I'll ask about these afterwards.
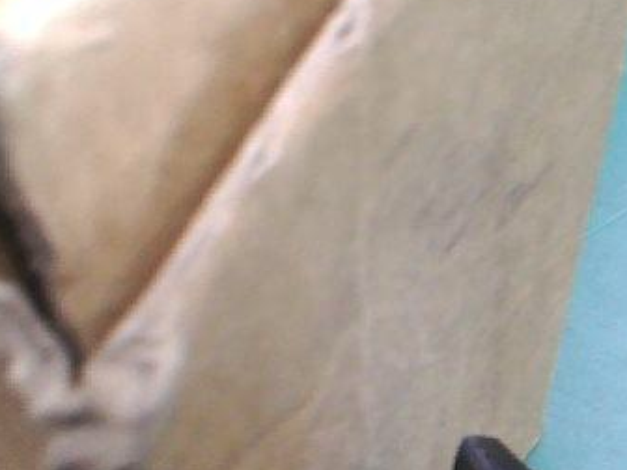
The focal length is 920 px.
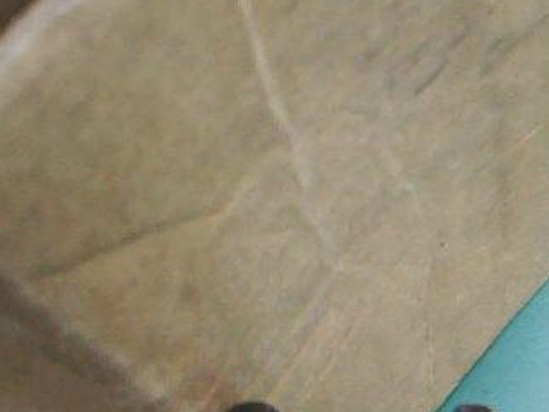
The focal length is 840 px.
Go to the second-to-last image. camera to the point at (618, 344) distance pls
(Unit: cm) 25.1 cm
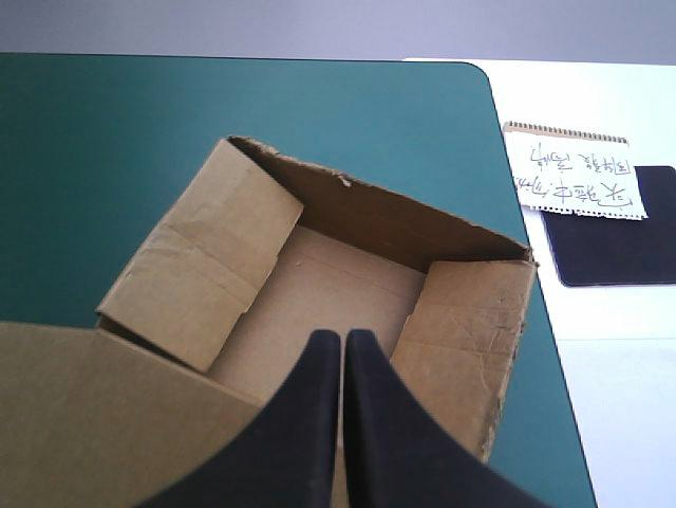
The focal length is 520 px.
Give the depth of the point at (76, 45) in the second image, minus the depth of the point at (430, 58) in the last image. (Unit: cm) -60.3 cm
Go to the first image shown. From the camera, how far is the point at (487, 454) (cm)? 11.1 cm
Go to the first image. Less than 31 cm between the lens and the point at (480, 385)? yes
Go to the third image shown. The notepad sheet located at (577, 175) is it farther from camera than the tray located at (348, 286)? yes
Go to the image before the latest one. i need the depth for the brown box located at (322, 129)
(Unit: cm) 10.1 cm
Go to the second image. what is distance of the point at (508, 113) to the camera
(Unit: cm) 14.0 cm
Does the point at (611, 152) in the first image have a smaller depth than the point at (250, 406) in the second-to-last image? no
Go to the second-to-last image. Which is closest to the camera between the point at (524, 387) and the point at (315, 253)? the point at (315, 253)
